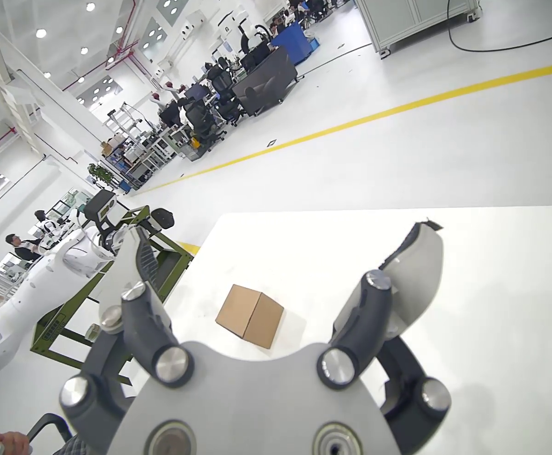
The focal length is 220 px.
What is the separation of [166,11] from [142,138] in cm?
376.2

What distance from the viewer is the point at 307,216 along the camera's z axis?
573mm

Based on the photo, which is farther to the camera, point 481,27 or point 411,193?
point 481,27

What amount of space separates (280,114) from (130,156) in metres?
3.24

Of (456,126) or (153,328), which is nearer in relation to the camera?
(153,328)

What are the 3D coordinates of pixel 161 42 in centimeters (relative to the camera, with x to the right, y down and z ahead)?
(-308.7, -496.9, 518.9)

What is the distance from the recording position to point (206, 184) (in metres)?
2.98

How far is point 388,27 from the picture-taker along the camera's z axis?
2054 millimetres

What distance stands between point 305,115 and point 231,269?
8.116ft

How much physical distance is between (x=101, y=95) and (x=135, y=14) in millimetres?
2177

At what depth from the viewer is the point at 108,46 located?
4570 millimetres

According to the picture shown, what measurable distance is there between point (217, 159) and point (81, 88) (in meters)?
4.47

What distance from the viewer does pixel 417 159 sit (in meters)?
1.27

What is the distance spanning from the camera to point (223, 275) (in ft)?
2.06

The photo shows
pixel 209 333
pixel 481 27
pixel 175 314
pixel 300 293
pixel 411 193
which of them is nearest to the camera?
pixel 300 293

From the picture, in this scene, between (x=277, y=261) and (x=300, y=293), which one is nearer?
(x=300, y=293)

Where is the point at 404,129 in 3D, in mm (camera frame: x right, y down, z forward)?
(895, -684, 1477)

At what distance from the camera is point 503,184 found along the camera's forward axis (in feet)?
2.98

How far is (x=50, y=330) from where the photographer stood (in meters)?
0.69

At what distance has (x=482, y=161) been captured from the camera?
1.02 metres

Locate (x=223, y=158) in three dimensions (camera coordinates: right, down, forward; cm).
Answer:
(-79.7, -104.6, 321.8)

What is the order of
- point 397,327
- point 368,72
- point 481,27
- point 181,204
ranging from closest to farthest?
point 397,327
point 481,27
point 368,72
point 181,204

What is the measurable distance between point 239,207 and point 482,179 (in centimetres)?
173.9
